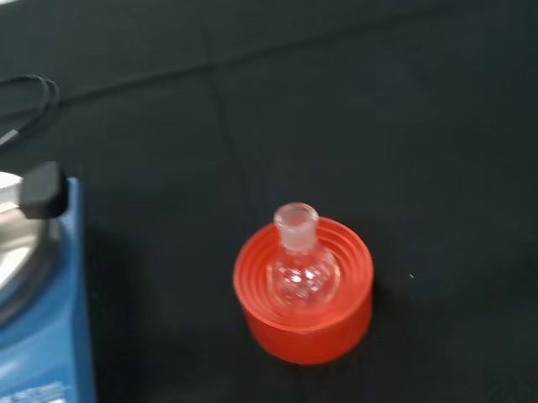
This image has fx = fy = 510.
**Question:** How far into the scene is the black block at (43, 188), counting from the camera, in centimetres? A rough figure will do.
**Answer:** About 35 centimetres.

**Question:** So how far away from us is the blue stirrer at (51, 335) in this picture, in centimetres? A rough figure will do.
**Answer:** About 34 centimetres.

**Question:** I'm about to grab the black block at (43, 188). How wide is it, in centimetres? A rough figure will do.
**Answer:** Just about 3 centimetres.

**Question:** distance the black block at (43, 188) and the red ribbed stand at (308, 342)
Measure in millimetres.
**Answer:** Estimated: 203 millimetres.

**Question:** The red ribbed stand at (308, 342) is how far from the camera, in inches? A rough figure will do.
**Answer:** 13 inches, roughly.

